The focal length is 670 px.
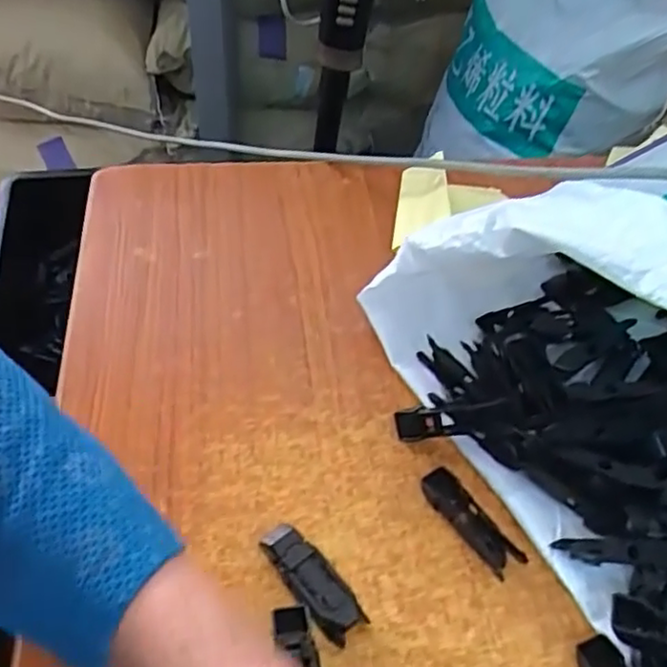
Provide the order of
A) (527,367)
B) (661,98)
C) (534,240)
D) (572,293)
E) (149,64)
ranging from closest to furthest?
(534,240) < (527,367) < (572,293) < (661,98) < (149,64)

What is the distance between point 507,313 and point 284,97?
954 millimetres

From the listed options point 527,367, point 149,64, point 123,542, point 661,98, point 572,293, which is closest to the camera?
point 123,542

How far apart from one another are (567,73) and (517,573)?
603 millimetres

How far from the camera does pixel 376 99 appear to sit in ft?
4.327

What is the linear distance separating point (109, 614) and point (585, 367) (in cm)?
33.1

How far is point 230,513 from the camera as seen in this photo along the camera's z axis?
14.63 inches

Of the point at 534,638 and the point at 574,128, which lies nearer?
the point at 534,638

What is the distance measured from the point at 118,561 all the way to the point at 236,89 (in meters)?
1.206

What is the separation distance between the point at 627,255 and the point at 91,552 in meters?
0.254

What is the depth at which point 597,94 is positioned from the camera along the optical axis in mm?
749

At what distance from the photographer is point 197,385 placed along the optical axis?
0.428 meters

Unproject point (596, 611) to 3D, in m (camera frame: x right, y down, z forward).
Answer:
(0.134, 0.141, 0.340)

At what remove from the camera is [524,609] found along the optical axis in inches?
13.68

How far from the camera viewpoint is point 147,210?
20.57 inches

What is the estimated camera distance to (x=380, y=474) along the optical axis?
39.4 cm

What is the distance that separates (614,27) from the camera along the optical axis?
752 mm

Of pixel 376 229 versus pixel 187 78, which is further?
pixel 187 78

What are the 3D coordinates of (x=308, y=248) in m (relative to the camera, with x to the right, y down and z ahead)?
(-0.019, -0.064, 0.509)

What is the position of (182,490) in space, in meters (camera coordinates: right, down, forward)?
(-0.086, 0.089, 0.379)

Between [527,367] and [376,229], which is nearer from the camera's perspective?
[527,367]

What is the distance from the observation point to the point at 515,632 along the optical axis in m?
0.340

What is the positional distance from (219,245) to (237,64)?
34.65 inches
